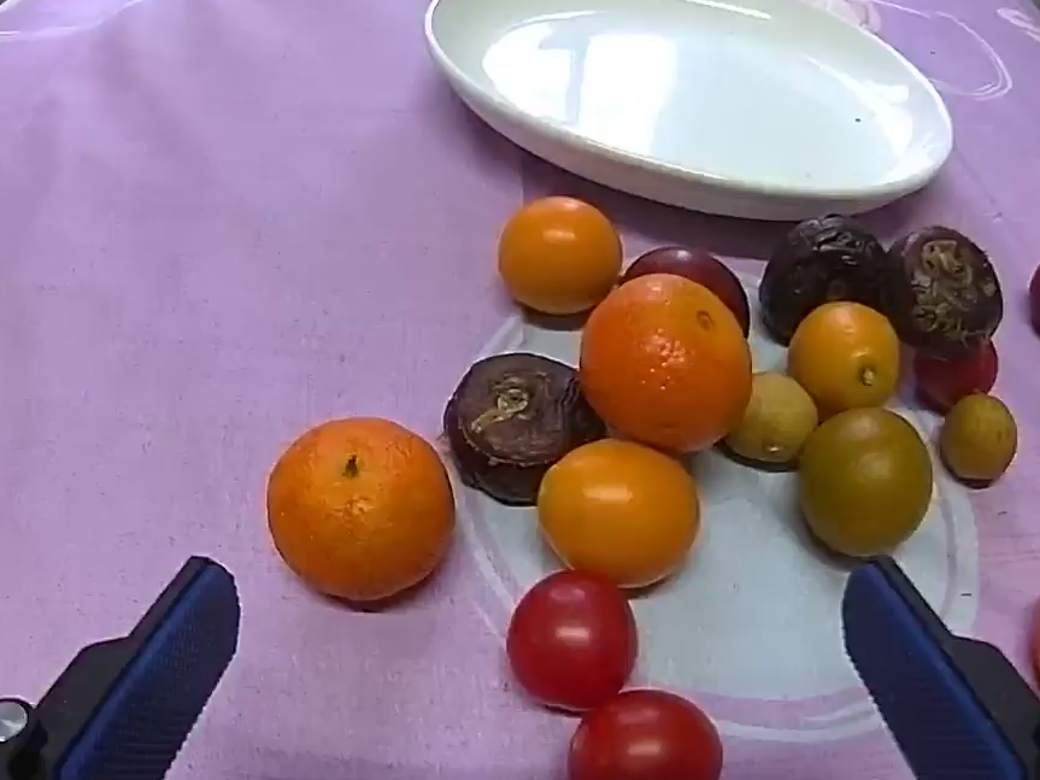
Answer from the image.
- Would you say the small red tomato near (573, 629) or the purple cloth near (224, 205) is farther from the camera?
(1) the purple cloth
(2) the small red tomato
- (1)
- Which object, the red cherry tomato near (646, 755) or the white oval plate near (686, 86), has more distance to the camera?
(1) the red cherry tomato
(2) the white oval plate
- (2)
- What would you say the width of the small red tomato near (573, 629) is?
(1) 4.7 centimetres
(2) 2.8 centimetres
- (2)
- How far is the small red tomato near (573, 629) from the red cherry tomato near (646, 755)?
(1) 5.4 centimetres
(2) 9.5 centimetres
(3) 3.1 centimetres
- (3)
